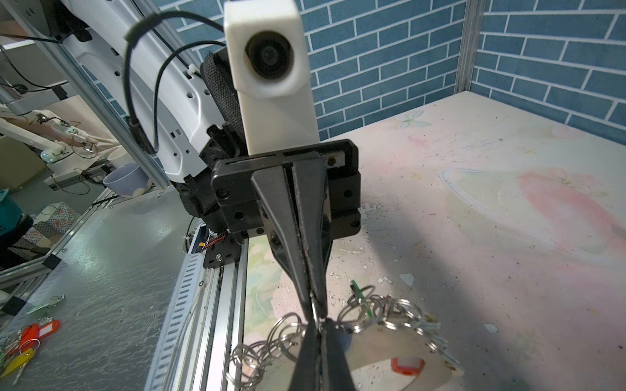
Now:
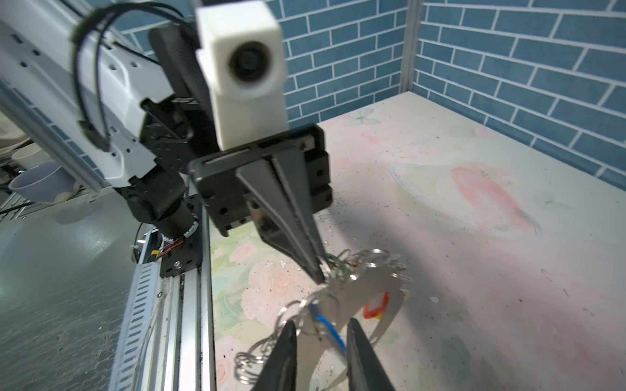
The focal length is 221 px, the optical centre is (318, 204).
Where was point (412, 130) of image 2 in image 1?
[469, 132]
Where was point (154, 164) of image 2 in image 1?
[205, 165]
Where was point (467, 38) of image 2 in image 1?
[543, 24]
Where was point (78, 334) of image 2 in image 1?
[135, 310]
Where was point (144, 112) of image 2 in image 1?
moved
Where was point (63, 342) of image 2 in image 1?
[124, 315]
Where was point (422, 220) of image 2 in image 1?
[478, 232]
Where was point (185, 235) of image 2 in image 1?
[227, 230]
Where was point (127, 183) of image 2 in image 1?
[182, 180]
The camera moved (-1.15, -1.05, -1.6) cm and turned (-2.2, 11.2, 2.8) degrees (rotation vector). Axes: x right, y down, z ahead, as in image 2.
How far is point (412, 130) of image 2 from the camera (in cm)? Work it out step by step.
In image 1: (469, 132)
Lens distortion: small
Corrected for the turn = (469, 132) rotated by (2.2, -11.2, -2.8) degrees = (411, 125)
Disparity in y = 125 − 130 = -5 px, too small to triangulate
Depth ≈ 59.6 cm
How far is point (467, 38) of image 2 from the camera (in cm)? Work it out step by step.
In image 1: (543, 24)
Lens distortion: small, but non-square pixels can throw off triangulation
Depth ≈ 56.8 cm
